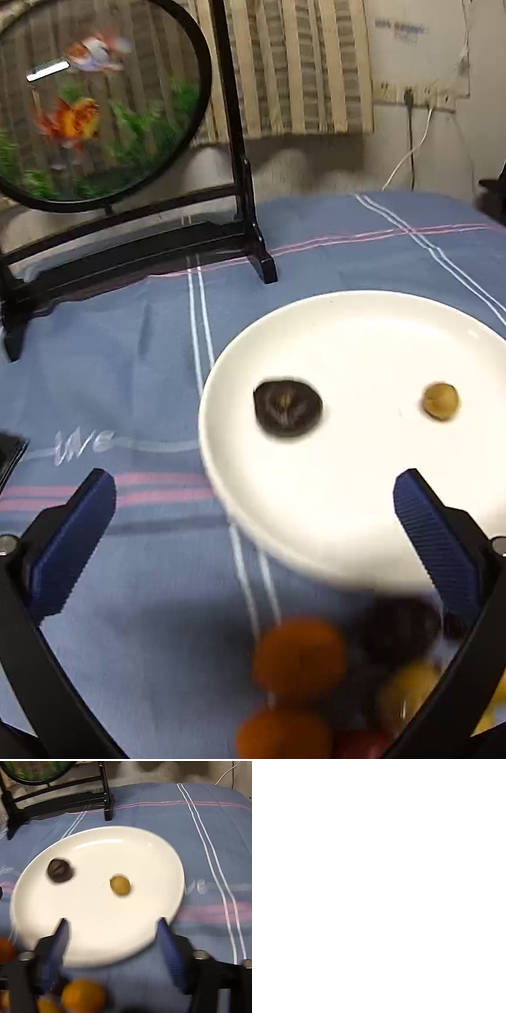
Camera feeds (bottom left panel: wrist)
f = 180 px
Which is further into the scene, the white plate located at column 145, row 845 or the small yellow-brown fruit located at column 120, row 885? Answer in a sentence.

Of the white plate located at column 145, row 845 and the small yellow-brown fruit located at column 120, row 885, the one farther from the camera is the white plate.

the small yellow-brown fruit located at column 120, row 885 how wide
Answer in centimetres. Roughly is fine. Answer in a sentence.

Measured across, the small yellow-brown fruit located at column 120, row 885 comes to 3cm.

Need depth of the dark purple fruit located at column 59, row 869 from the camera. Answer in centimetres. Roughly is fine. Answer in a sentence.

From the lens, the dark purple fruit located at column 59, row 869 is about 27cm away.

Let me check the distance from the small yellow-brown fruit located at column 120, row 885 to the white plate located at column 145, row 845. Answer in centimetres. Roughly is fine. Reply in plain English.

Straight-line distance, the small yellow-brown fruit located at column 120, row 885 to the white plate located at column 145, row 845: 10cm.

